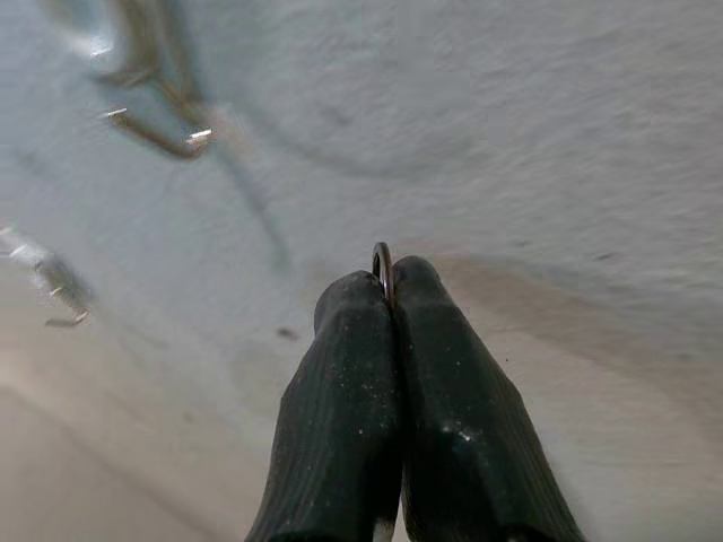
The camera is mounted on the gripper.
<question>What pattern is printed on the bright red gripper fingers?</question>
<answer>The gripper fingers are not bright red but black or very dark, and no printed pattern is visible on them.</answer>
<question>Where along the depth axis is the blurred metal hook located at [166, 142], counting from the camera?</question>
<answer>0.130 m</answer>
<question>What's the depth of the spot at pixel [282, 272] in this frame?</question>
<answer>0.150 m</answer>
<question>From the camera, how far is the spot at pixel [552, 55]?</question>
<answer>0.073 m</answer>
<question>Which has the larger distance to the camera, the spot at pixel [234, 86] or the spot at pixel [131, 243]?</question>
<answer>the spot at pixel [131, 243]</answer>
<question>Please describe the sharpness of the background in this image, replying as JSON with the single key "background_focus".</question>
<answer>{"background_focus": "blurry"}</answer>
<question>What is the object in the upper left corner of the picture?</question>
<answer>It is a blurred, shiny metallic object with a bent, hook-like end.</answer>
